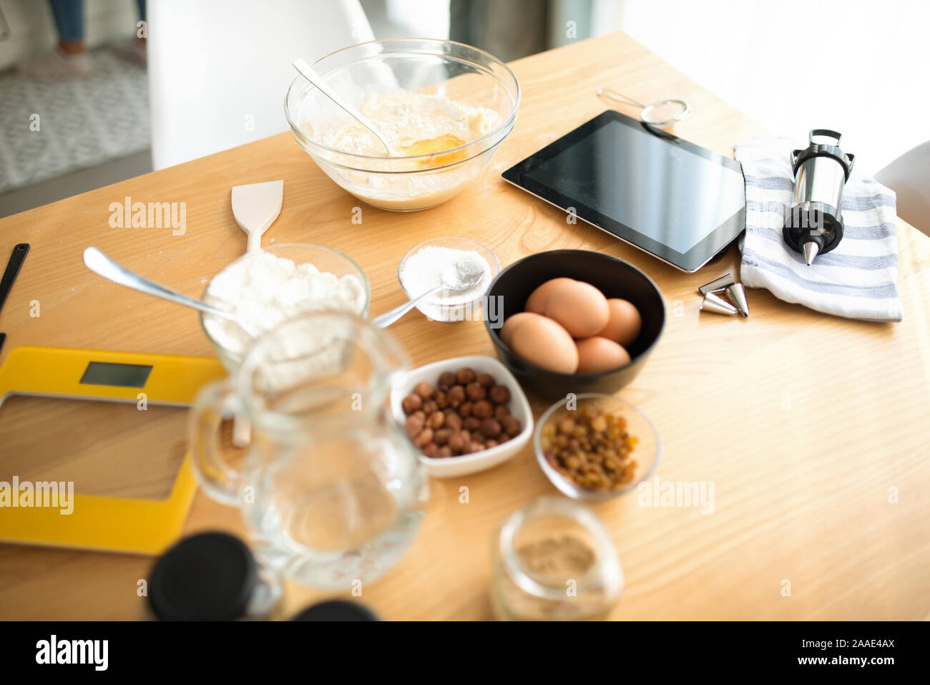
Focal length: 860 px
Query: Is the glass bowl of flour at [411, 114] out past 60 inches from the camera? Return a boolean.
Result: false
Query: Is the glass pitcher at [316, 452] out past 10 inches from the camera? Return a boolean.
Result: true
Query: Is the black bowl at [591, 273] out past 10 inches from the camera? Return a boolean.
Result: true
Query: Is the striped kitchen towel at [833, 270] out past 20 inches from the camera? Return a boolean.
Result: true
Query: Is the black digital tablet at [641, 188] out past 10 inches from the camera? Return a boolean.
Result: true
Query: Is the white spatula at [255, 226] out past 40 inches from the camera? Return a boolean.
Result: false
